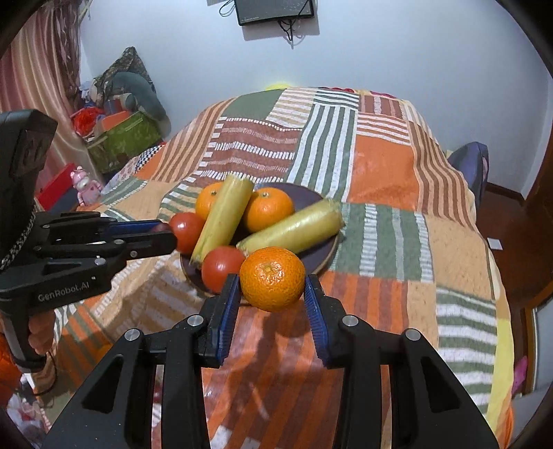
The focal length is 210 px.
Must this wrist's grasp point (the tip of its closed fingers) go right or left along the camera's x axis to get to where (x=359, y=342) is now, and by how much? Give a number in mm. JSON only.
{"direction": "right", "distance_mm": 30}

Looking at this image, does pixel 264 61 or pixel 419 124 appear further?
pixel 264 61

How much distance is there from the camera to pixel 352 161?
326 millimetres

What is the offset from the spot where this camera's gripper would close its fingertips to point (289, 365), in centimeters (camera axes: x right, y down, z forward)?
(1.4, 7.4, 1.8)

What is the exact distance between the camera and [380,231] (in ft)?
0.751

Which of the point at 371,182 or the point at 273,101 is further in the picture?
the point at 273,101

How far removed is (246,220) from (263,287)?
0.132 meters

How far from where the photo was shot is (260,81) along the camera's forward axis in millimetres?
1017

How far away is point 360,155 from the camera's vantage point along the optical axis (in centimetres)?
32.8

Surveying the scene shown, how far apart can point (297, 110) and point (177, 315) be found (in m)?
0.457

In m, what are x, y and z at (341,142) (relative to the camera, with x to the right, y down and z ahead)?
(0.130, -0.159, 0.353)

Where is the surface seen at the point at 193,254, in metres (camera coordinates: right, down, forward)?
(-0.081, 0.027, 0.216)

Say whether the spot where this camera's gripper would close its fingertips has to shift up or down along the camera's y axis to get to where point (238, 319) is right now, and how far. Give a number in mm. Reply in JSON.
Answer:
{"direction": "down", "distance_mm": 46}

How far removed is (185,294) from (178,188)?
0.741 ft

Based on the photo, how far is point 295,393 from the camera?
5.12 inches

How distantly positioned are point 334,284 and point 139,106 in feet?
5.327

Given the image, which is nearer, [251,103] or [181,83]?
[251,103]

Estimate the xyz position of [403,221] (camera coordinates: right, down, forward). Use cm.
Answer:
(16.8, -1.0, 23.2)

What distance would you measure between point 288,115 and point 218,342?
1.517 ft

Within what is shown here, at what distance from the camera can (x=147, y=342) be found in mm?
64

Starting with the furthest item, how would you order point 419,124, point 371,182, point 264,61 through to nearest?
point 264,61
point 419,124
point 371,182

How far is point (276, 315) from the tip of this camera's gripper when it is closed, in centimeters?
6.3

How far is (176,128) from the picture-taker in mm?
1377

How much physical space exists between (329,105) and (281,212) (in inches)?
13.92

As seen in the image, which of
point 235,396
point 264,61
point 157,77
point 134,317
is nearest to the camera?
point 235,396

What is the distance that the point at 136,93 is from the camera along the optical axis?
40.43 inches

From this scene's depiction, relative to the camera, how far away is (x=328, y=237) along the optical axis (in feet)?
0.698
